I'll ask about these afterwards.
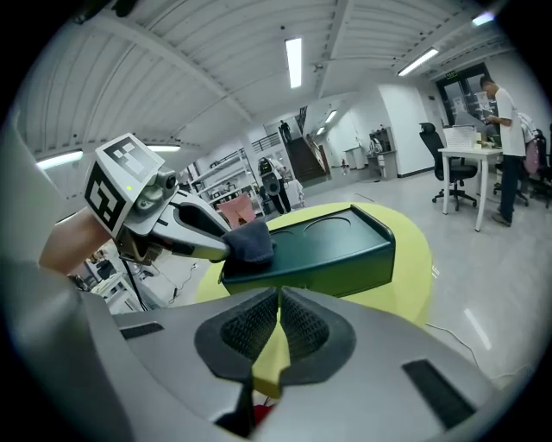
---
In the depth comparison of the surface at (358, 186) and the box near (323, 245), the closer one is the box near (323, 245).
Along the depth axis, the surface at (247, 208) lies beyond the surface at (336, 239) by 242.9 centimeters.
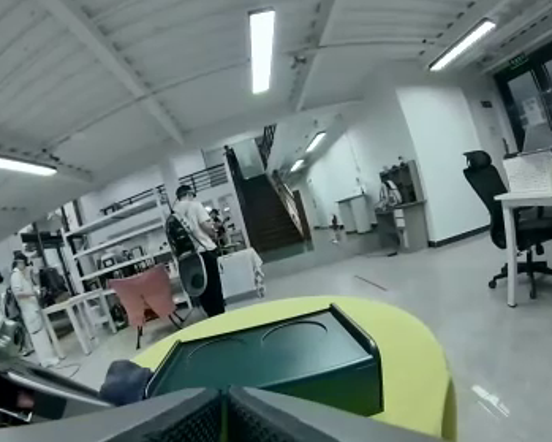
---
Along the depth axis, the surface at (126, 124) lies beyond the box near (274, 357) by 272.3 centimeters.
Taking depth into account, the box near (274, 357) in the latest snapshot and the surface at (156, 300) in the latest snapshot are 258.4 centimeters apart.
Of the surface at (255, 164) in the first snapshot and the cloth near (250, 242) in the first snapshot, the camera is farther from the surface at (255, 164) in the first snapshot.
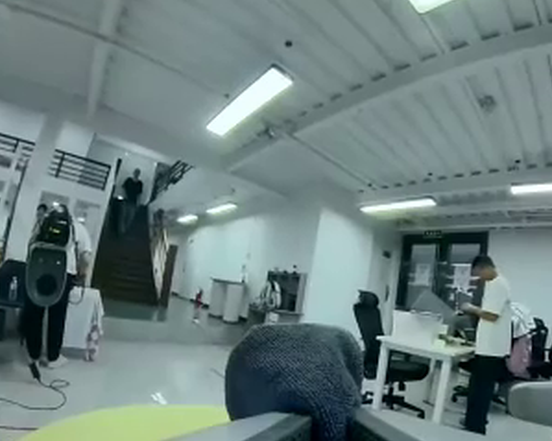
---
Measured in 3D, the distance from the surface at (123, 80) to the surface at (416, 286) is 521.3 centimeters.
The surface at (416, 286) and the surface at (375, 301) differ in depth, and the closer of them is the surface at (375, 301).
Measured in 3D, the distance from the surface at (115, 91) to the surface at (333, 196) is 337.3 centimeters.
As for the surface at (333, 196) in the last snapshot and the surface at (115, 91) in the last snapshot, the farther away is the surface at (333, 196) in the last snapshot.
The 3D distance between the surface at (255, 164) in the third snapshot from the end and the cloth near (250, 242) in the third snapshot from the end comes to 397.0 centimeters.
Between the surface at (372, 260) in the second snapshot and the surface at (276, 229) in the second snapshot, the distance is 197.2 centimeters.
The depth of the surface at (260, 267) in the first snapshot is 19.1 centimeters.
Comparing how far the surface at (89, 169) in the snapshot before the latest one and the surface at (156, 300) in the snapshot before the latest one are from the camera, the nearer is the surface at (156, 300) in the snapshot before the latest one.
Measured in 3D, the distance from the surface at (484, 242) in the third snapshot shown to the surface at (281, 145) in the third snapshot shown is 371.9 centimeters.
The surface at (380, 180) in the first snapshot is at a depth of 292.0 centimeters.
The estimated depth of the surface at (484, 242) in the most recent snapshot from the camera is 399.7 centimeters.
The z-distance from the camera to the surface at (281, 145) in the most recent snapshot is 347.9 centimeters.
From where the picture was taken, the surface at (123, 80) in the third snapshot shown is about 292.0 centimeters away.
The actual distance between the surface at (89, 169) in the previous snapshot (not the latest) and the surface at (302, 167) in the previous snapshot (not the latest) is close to 419.3 centimeters.
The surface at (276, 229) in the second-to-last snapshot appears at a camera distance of 488.5 centimeters.
